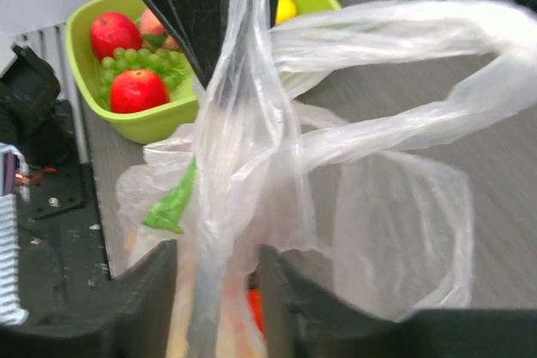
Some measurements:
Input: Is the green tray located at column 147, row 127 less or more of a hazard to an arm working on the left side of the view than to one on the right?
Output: more
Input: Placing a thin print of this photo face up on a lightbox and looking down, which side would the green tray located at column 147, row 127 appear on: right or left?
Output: left
